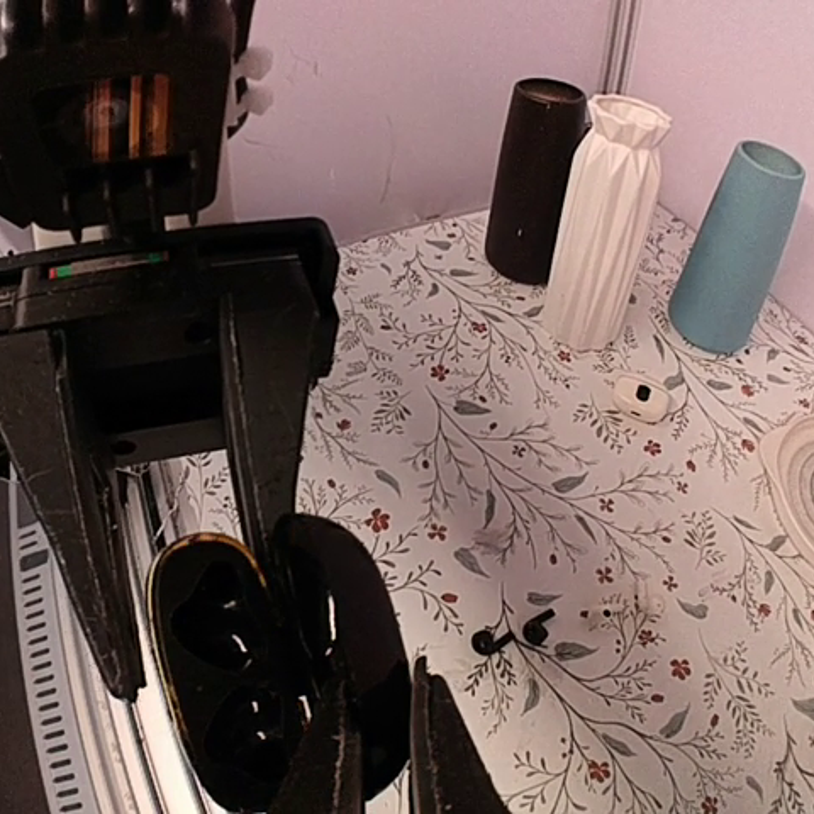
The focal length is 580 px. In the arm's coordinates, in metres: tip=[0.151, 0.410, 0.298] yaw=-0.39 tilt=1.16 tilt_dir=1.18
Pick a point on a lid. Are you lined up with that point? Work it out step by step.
Lid: pixel (343, 628)
Spot straight below the gripper: (386, 699)
Error right in the picture ≈ -0.006 m
Error up in the picture ≈ 0.009 m
Picture right, in the arm's axes = (cos(yaw), sin(yaw)) = (cos(-0.39), sin(-0.39)) = (0.925, -0.380)
Picture up, in the arm's axes = (-sin(yaw), cos(yaw)) = (0.380, 0.925)
Move = error right · picture right + error up · picture up = -0.006 · (0.925, -0.380) + 0.009 · (0.380, 0.925) = (-0.002, 0.011) m
New position = tip + move = (0.151, 0.410) + (-0.002, 0.011) = (0.149, 0.421) m
Distance to move = √((-0.002)² + 0.011²) = 0.011 m
Lined up (within 0.02 m)? 0.011 < 0.02, so yes
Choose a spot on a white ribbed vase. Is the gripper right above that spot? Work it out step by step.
White ribbed vase: pixel (606, 221)
Spot straight below the gripper: (386, 699)
Error right in the picture ≈ 0.188 m
Error up in the picture ≈ 0.376 m
Picture right, in the arm's axes = (cos(yaw), sin(yaw)) = (cos(-0.39), sin(-0.39)) = (0.925, -0.380)
Picture up, in the arm's axes = (-sin(yaw), cos(yaw)) = (0.380, 0.925)
Move = error right · picture right + error up · picture up = 0.188 · (0.925, -0.380) + 0.376 · (0.380, 0.925) = (0.317, 0.276) m
New position = tip + move = (0.151, 0.410) + (0.317, 0.276) = (0.468, 0.686) m
Distance to move = √(0.317² + 0.276²) = 0.420 m
Lined up (within 0.02 m)? 0.420 ≥ 0.02, so no
